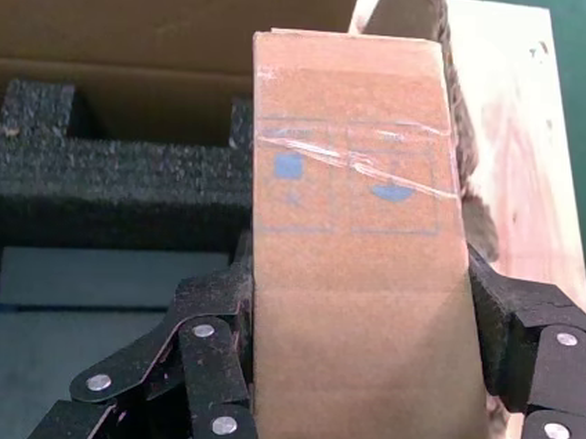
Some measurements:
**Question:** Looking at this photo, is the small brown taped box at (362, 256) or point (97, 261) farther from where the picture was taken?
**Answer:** Point (97, 261)

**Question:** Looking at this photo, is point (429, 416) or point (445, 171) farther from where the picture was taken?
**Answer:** Point (445, 171)

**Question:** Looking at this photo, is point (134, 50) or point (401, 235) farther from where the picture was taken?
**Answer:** Point (134, 50)

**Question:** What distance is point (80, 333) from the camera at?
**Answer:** Approximately 40.1 centimetres

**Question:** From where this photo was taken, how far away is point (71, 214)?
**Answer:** Approximately 35.6 centimetres

